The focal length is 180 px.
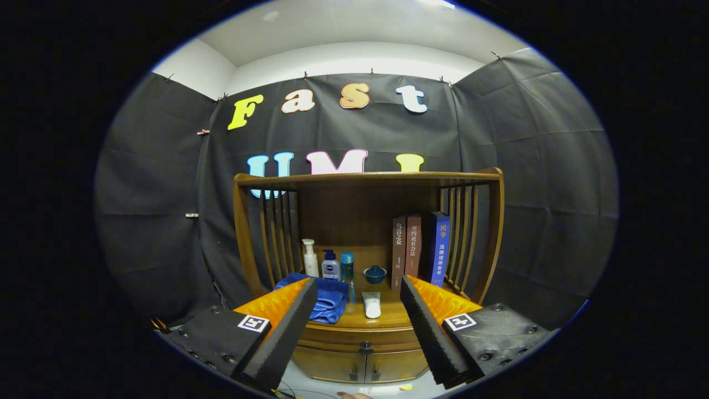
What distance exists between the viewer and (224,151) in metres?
0.964

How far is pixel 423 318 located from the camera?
77 millimetres

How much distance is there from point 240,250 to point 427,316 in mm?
360

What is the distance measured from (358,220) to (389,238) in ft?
0.447

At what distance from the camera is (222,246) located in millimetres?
962

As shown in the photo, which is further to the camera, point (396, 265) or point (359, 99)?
point (359, 99)

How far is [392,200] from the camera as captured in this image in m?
0.636

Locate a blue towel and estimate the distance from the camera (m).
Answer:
[327, 298], 0.371 m

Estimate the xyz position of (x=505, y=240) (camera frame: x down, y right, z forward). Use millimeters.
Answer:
(196, 741, 678)

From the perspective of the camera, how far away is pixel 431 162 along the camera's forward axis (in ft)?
3.305

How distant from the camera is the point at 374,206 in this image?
640 millimetres

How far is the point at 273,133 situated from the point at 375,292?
1162 mm

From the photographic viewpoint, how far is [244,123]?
988 mm

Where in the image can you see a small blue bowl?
(375, 273)

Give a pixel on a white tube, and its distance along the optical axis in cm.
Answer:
(371, 305), 38.7 cm

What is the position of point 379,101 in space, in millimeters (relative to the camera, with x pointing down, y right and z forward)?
(-838, 145, 1048)

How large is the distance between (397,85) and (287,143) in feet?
3.131

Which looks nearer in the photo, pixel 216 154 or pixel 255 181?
pixel 255 181

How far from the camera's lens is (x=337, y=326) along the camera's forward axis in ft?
1.070
